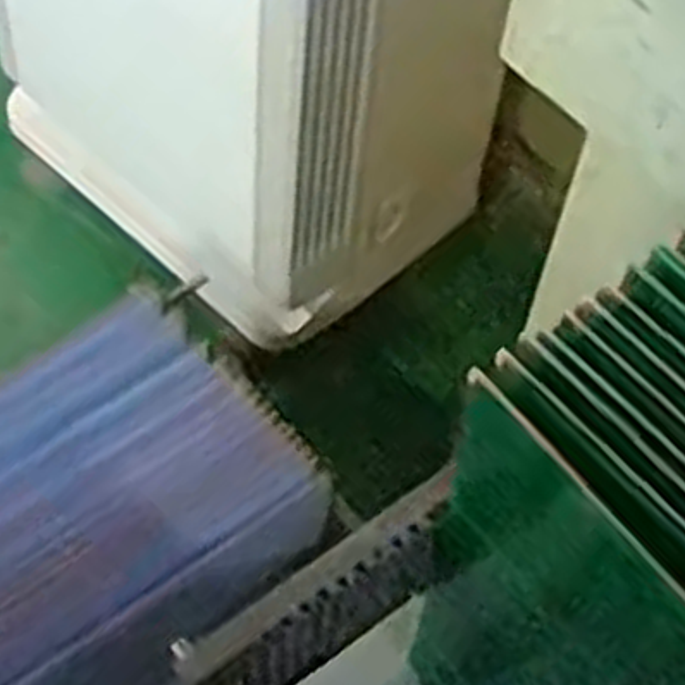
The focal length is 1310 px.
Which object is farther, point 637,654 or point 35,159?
point 35,159

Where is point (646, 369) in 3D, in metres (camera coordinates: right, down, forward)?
(0.165, 0.015, 0.731)

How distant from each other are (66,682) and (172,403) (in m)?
0.317

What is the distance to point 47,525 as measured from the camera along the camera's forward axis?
4.244ft

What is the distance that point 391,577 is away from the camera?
3.361 feet

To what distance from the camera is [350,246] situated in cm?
168.3

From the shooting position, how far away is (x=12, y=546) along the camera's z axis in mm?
1279

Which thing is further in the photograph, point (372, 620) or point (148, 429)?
point (148, 429)

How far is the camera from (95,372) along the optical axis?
142.4 centimetres

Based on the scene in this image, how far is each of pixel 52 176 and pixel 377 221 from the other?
58.7 cm

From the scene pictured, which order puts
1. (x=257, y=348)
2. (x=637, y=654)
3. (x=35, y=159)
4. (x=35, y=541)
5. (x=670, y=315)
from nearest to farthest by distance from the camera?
1. (x=670, y=315)
2. (x=637, y=654)
3. (x=35, y=541)
4. (x=257, y=348)
5. (x=35, y=159)

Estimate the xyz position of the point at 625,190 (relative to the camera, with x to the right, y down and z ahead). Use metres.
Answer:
(0.195, -0.105, 0.934)

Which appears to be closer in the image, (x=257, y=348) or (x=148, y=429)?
(x=148, y=429)

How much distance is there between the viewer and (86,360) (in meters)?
1.432

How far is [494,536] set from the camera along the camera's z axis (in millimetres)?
1022

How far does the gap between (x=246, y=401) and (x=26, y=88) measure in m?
0.743

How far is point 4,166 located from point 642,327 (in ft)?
4.984

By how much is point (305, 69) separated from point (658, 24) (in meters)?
0.593

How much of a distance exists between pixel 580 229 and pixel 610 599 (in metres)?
0.277

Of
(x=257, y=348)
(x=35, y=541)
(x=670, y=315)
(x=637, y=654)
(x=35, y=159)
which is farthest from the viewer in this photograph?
(x=35, y=159)

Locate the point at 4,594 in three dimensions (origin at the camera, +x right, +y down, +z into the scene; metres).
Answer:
(-0.328, 0.245, 1.245)

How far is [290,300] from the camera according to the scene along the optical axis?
67.60 inches

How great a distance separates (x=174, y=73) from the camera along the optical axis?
1.802m
